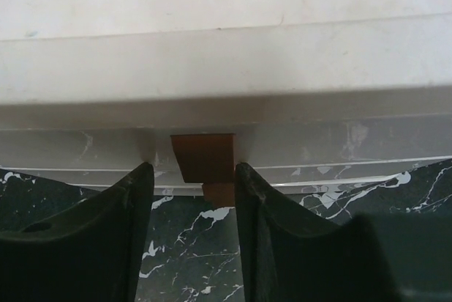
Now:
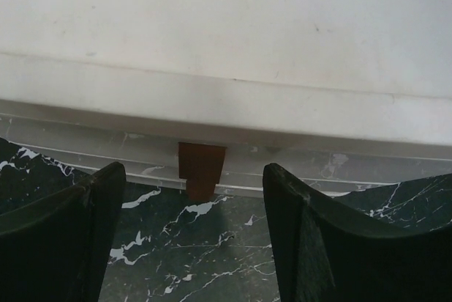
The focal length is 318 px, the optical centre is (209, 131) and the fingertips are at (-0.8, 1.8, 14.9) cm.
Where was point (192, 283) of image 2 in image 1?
[212, 296]
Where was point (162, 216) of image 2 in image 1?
[176, 224]
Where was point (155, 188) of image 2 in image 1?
[166, 196]
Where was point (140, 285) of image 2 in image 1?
[155, 300]
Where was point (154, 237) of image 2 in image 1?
[168, 246]
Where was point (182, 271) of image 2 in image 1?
[200, 283]
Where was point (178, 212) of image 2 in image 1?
[193, 219]
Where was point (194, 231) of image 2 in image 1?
[211, 238]
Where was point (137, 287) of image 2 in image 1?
out of view
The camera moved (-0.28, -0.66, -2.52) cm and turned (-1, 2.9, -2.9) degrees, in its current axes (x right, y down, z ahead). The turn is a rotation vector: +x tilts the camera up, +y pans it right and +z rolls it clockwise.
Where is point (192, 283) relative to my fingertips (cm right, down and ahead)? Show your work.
In image 1: (212, 296)
Lens distortion: small
Corrected for the turn = (212, 296) rotated by (1, -2.9, 2.9) degrees = (188, 289)
Shift in y = 289 − 283 = 6 px, too small to triangulate
Depth ≈ 31.4 cm
Right of the camera = (x − centre x) × depth ÷ focal length = (192 − 209) × 31.4 ÷ 318 = -1.7 cm
Down from the camera = (y − centre y) × depth ÷ focal length = (283 − 131) × 31.4 ÷ 318 = 15.0 cm
From the fingertips = (right, down, depth) − fingertips = (-1.7, 15.0, 31.4) − (-0.8, 1.8, 14.9) = (-0.9, 13.2, 16.5) cm
If I closed now, would that point be between the fingertips? no
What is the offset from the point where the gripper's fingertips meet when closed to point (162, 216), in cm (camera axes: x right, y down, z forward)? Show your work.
In image 1: (176, 224)
Lens distortion: small
Corrected for the turn = (176, 224) rotated by (1, -2.9, 2.9) degrees = (155, 216)
Shift in x = 155 − 162 = -7 px, too small to triangulate
Depth ≈ 33.0 cm
Right of the camera = (x − centre x) × depth ÷ focal length = (162 − 209) × 33.0 ÷ 318 = -4.9 cm
Down from the camera = (y − centre y) × depth ÷ focal length = (216 − 131) × 33.0 ÷ 318 = 8.8 cm
From the fingertips = (right, down, depth) − fingertips = (-4.9, 8.8, 33.0) − (-0.8, 1.8, 14.9) = (-4.1, 7.0, 18.1) cm
If I closed now, would that point be between the fingertips? no
